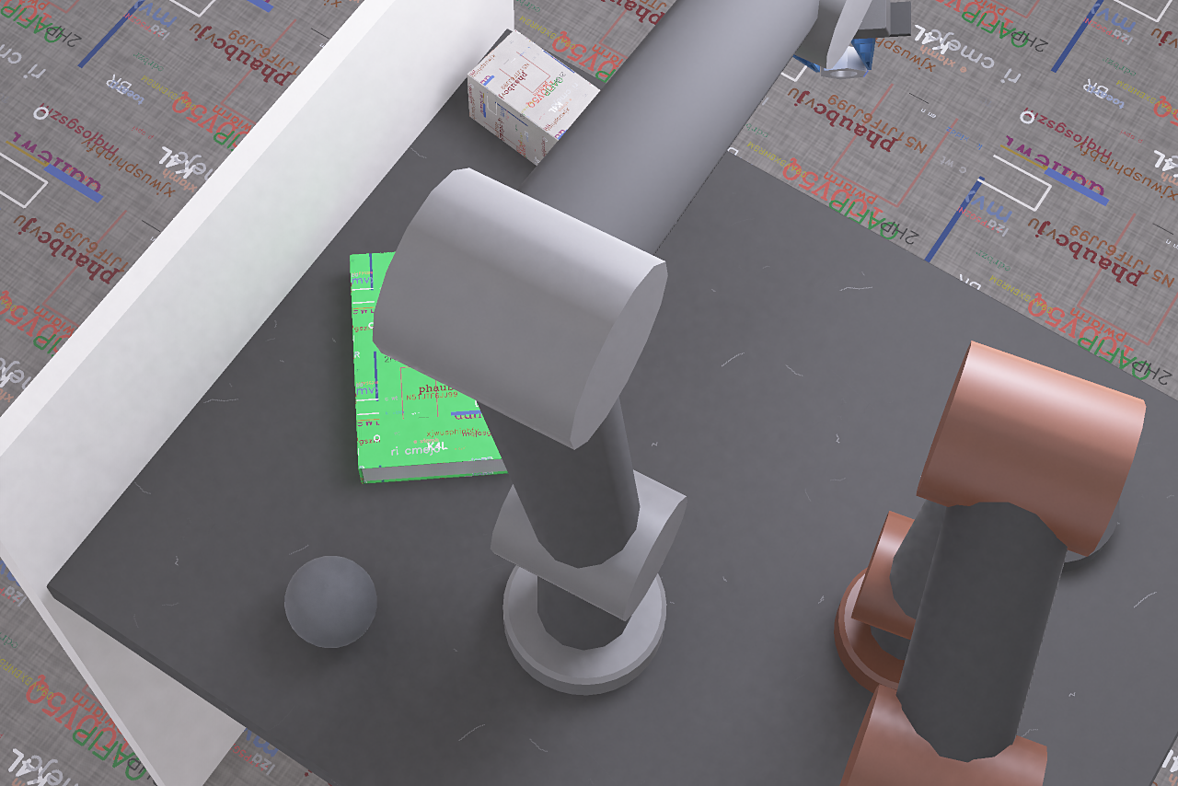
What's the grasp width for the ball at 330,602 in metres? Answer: About 0.07 m
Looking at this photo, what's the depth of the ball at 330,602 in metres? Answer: About 1.50 m
